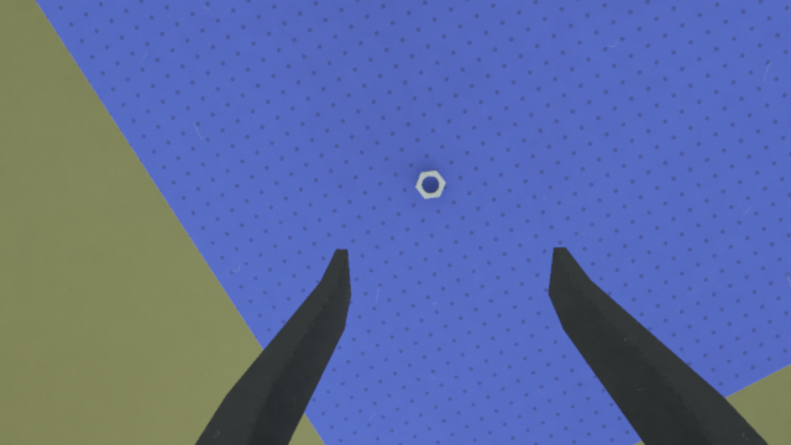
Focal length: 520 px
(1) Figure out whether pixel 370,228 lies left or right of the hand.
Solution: left
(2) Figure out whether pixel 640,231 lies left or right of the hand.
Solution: right
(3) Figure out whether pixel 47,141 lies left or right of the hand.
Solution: left
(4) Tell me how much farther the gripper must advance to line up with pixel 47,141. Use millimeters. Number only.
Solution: 106
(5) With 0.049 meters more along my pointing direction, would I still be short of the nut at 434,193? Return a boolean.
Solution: True
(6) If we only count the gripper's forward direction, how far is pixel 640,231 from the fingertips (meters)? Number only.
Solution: 0.094
